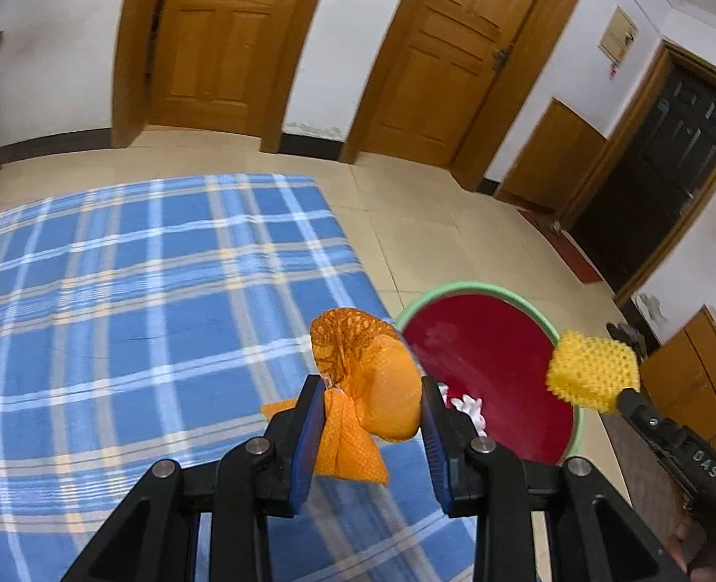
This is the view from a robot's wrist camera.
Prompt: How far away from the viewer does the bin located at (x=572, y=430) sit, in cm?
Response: 26.9 centimetres

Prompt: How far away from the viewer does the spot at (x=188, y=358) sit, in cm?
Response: 19.3 centimetres

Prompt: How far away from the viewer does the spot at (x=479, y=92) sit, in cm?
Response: 175.2 centimetres

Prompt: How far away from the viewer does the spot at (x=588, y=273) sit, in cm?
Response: 191.6 centimetres

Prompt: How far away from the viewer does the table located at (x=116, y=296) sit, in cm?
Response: 20.4 centimetres

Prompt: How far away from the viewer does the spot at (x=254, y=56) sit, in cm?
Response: 133.8 centimetres

